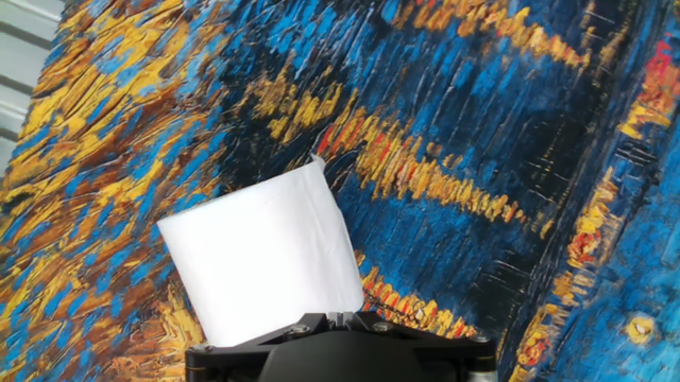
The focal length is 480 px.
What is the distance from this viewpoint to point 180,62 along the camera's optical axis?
0.389m

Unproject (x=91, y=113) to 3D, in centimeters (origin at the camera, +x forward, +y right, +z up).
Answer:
(39.0, -20.4, 6.9)

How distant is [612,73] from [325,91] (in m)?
0.243

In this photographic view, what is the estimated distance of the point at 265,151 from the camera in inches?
15.71

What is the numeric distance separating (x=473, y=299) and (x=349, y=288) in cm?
14.5

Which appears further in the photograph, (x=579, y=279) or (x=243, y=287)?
(x=579, y=279)

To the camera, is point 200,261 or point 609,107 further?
point 609,107

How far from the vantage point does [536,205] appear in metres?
0.414

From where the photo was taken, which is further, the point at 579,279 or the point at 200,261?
the point at 579,279

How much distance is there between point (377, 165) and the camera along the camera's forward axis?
405mm

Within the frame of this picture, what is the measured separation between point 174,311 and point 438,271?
0.746ft

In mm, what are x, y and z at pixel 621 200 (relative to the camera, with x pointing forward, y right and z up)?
(418, 240, -2)

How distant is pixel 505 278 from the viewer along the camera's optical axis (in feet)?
1.379

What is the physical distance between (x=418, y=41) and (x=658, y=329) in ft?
1.083

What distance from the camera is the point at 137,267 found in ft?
1.319

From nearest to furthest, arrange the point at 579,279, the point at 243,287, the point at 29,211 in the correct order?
the point at 243,287 < the point at 29,211 < the point at 579,279

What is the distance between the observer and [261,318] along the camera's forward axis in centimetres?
30.7

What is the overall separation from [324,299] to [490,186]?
0.185 m

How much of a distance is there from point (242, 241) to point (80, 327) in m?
0.205

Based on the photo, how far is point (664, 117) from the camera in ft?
1.349

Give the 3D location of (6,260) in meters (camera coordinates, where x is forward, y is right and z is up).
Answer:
(0.396, -0.279, -0.052)

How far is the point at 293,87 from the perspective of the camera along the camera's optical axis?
1.296 ft

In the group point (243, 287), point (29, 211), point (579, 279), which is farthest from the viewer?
point (579, 279)
